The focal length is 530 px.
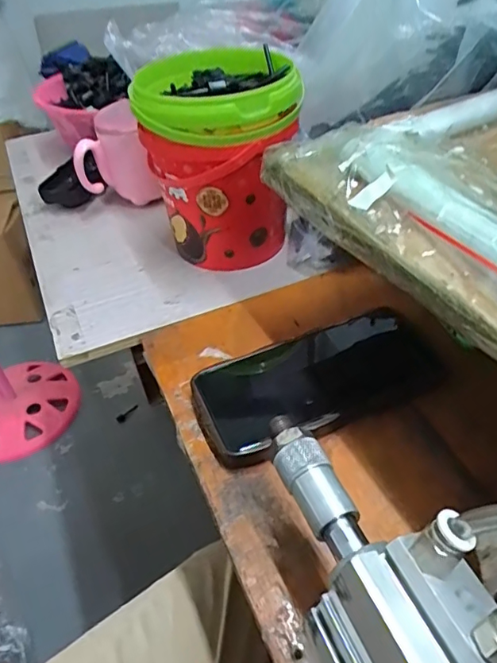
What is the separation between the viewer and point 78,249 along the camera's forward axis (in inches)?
20.36

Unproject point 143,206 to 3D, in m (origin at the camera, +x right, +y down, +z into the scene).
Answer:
(-0.114, -0.135, 0.570)

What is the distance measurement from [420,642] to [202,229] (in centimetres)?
35.0

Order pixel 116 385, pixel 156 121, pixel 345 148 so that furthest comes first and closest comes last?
1. pixel 116 385
2. pixel 156 121
3. pixel 345 148

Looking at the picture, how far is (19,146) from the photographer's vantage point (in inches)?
27.52

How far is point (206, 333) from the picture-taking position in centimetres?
41.3

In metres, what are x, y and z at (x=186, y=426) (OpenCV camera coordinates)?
(-0.041, 0.063, 0.351)

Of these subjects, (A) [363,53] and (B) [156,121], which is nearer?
(B) [156,121]

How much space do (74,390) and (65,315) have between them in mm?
921

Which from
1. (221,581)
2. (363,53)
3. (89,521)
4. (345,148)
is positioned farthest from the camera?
(89,521)

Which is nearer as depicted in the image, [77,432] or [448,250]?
[448,250]

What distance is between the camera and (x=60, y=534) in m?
1.14

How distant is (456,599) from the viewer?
176 mm

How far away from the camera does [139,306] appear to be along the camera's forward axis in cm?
45.4

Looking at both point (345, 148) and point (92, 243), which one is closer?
point (345, 148)

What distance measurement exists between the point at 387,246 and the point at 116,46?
0.36 metres

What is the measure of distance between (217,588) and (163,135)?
35.6 cm

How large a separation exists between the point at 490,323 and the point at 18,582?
1.22m

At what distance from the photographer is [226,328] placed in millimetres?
420

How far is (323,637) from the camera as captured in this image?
19.4 centimetres

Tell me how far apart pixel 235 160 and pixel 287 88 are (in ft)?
0.21

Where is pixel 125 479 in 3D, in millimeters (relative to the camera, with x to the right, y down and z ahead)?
(-272, 326, 1161)

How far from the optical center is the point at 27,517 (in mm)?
1121
